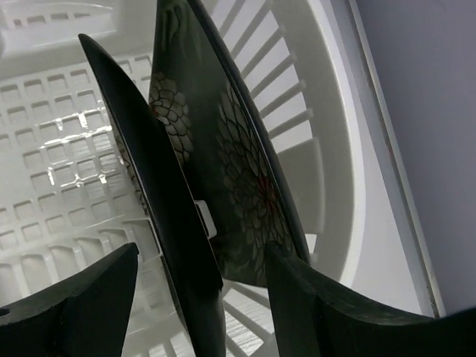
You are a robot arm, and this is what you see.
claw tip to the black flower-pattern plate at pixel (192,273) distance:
1.5 centimeters
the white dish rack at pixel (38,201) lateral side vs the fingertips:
left
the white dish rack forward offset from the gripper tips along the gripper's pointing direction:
12.3 centimeters
